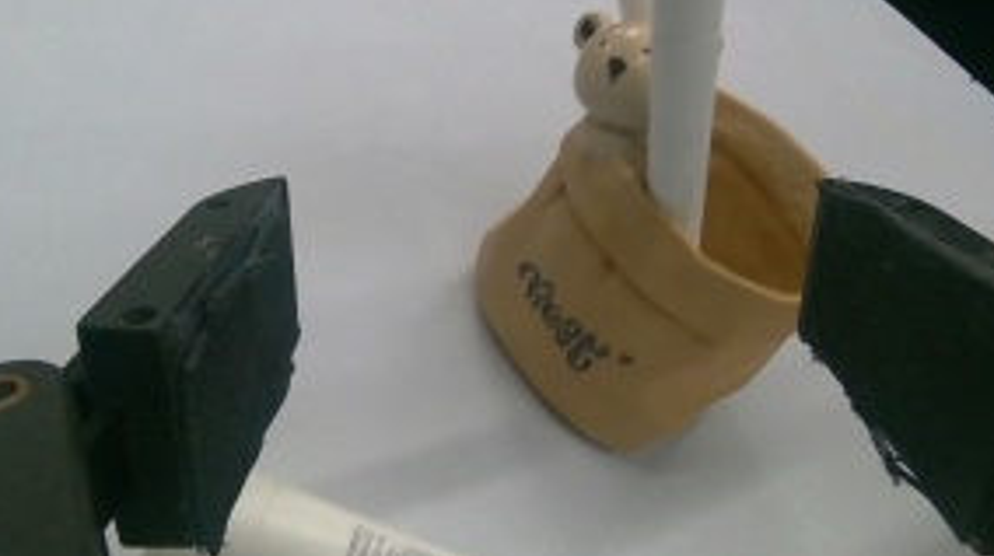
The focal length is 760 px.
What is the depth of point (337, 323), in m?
0.215
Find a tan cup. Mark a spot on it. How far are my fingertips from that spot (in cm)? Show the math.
Where the fingertips would meet: pixel (540, 230), depth ≈ 11.2 cm
Tan cup: pixel (638, 323), depth ≈ 18.0 cm
Ahead = object depth − fingertip depth = 18.0 − 11.2 = 6.8 cm
Right of the fingertips ≈ 2.9 cm
Down from the fingertips ≈ 2.3 cm
Total distance = √(ahead² + right² + down²) = √(6.8² + 2.9² + 2.3²) = 7.7 cm
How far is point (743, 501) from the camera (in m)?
0.218
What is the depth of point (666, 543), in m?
0.201
